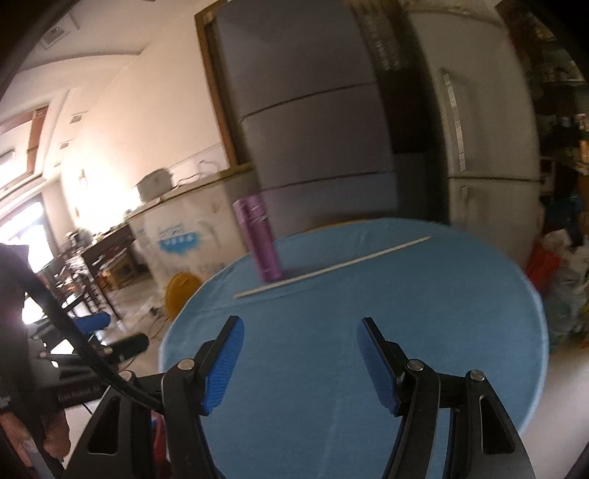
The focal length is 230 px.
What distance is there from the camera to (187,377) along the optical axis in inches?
2.80

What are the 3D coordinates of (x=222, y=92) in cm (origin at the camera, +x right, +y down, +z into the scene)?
(-61.9, -135.6, 139.5)

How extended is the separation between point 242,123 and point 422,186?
45.54 inches

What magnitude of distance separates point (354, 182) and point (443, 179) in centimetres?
45.1

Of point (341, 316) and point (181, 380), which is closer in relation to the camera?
point (181, 380)

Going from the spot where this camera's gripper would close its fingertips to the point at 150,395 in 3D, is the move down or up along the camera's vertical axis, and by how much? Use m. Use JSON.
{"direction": "down", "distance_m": 0.018}

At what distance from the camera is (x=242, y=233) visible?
1178 mm

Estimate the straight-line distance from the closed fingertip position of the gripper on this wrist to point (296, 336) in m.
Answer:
0.301

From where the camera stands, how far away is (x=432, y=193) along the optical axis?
1132mm

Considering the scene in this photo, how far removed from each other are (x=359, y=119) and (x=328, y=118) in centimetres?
11.3

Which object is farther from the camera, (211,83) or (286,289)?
(211,83)

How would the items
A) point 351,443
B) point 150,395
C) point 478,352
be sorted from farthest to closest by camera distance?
point 478,352 → point 351,443 → point 150,395

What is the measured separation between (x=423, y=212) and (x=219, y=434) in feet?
5.239

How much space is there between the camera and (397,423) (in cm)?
21.5

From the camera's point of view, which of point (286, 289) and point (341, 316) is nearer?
point (341, 316)

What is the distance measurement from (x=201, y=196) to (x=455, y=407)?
1269 mm

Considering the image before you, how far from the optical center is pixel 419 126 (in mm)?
1121

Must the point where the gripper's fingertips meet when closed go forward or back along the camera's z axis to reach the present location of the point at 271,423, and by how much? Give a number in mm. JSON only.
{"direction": "forward", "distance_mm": 132}

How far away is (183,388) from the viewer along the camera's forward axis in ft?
0.214

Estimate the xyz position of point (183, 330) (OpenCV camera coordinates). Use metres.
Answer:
(-0.284, 0.175, 0.486)

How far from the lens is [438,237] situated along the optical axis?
59.1 centimetres

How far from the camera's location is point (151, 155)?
178.4 centimetres

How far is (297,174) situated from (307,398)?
2.584ft

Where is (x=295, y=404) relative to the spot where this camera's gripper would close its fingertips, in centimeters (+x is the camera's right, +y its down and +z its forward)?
(-0.6, 17.6, 15.6)

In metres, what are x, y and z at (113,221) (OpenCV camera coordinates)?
(-2.637, -0.545, 2.391)

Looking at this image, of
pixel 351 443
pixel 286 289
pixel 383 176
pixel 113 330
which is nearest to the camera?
pixel 351 443

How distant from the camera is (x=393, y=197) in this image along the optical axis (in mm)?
795
